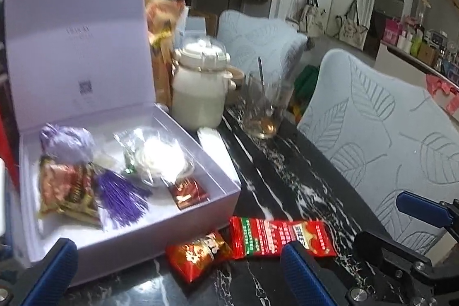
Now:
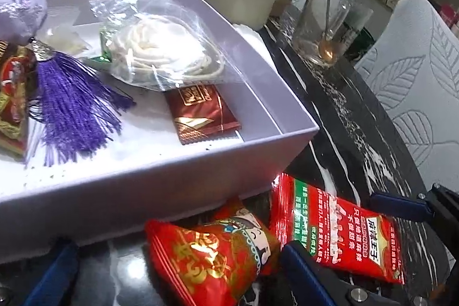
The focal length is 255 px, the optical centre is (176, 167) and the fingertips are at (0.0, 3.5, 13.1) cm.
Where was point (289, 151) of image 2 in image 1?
[231, 202]
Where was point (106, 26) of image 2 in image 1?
[127, 150]
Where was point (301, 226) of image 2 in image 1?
[248, 239]
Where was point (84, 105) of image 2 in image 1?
[126, 197]
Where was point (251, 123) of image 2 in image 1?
[213, 193]
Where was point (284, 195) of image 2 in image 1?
[236, 226]
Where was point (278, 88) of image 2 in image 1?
[222, 173]
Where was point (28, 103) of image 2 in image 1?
[95, 198]
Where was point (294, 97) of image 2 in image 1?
[231, 175]
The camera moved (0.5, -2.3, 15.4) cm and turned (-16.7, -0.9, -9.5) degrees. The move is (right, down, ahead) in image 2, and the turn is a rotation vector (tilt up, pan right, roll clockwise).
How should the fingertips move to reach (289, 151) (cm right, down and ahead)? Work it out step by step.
Same point in image 1: (231, 202)
Lens distortion: too large to triangulate
Depth ≈ 11.6 cm
Right of the camera ≈ 5.6 cm
Down from the camera ≈ -0.8 cm
Offset = (right, down, depth) - fingertips = (5.6, -0.8, 11.6) - (0.0, 3.5, 13.1) = (5.6, -4.3, -1.5) cm
Would closing now pinch that exact spot? no
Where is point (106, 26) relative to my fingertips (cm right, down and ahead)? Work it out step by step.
Same point in image 1: (127, 150)
Lens distortion: too large to triangulate
Depth ≈ 15.8 cm
Right of the camera ≈ -5.1 cm
Down from the camera ≈ -10.2 cm
Offset = (right, down, depth) - fingertips = (-5.1, -10.2, 15.8) - (0.0, 3.5, 13.1) = (-5.1, -13.7, 2.7) cm
Would closing now pinch that exact spot? no
